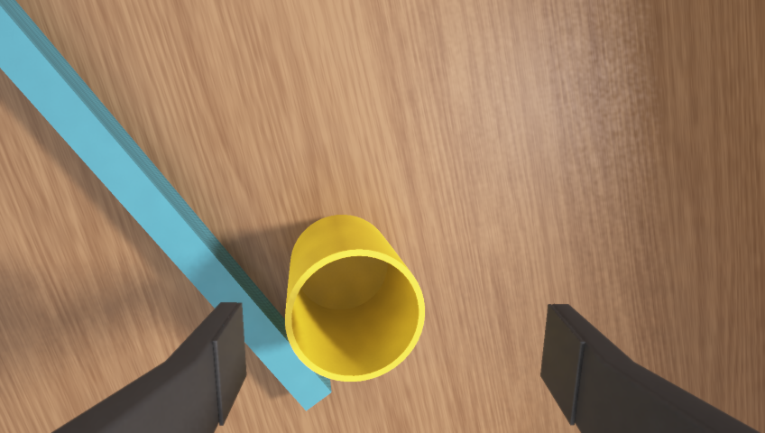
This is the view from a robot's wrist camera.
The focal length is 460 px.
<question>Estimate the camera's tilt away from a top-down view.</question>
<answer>15 degrees.</answer>
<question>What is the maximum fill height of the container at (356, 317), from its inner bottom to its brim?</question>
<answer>6 cm.</answer>
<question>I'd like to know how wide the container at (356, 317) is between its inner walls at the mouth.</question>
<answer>4 cm.</answer>
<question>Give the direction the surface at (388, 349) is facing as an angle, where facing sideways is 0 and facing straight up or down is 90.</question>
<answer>0 degrees.</answer>
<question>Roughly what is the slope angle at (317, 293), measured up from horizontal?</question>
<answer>0 degrees.</answer>
